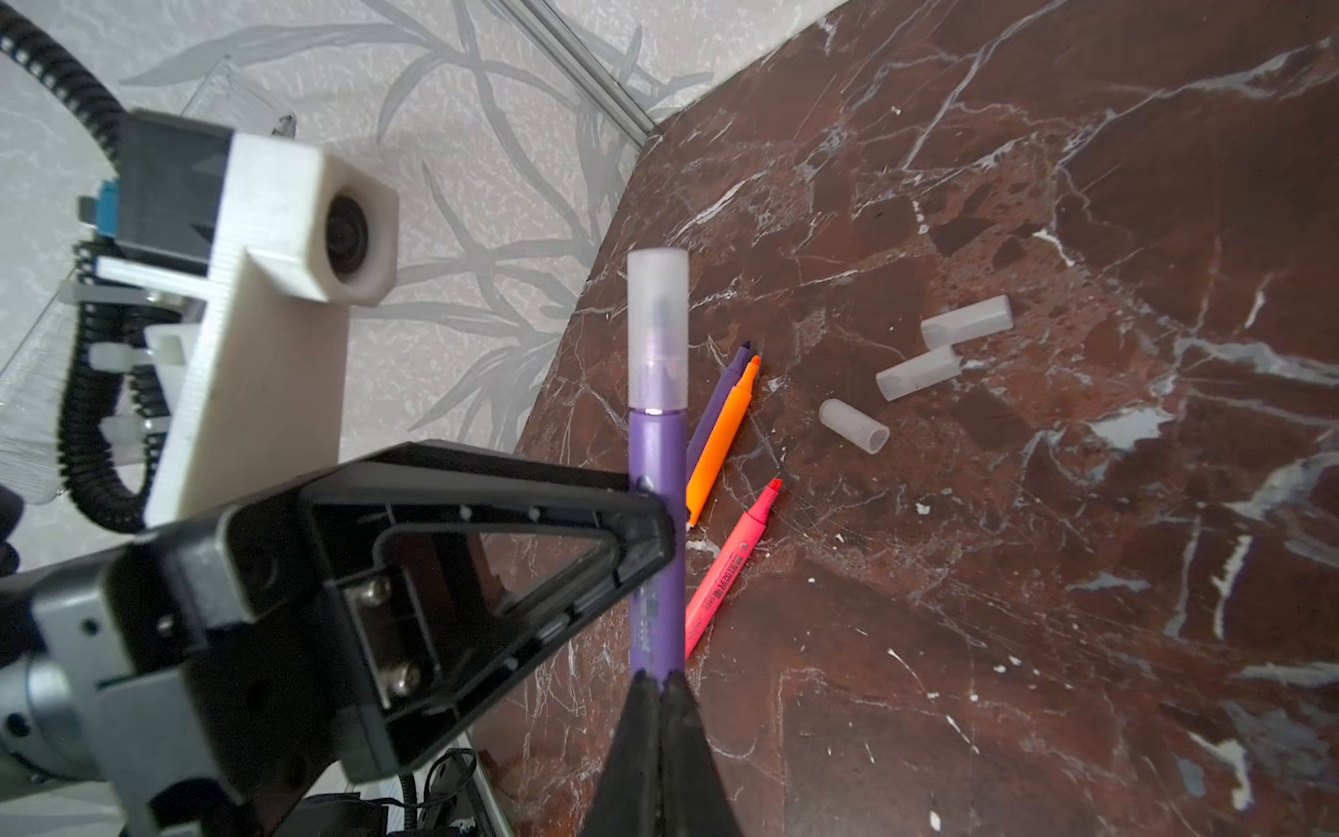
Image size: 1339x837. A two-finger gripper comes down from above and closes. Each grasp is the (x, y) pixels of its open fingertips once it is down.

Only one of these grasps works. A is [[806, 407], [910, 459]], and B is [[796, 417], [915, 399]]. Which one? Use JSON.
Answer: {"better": "A", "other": "blocked"}

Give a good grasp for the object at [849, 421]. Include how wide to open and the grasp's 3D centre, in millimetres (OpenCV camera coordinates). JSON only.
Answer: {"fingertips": [[796, 424], [930, 430]], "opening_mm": 76, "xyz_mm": [113, 3, 261]}

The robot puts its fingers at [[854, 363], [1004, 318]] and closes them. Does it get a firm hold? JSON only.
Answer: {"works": false, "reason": "misses"}

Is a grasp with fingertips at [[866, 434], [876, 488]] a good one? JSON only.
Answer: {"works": false, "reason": "misses"}

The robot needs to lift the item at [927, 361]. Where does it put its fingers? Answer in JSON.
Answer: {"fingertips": [[853, 389], [1007, 360]]}

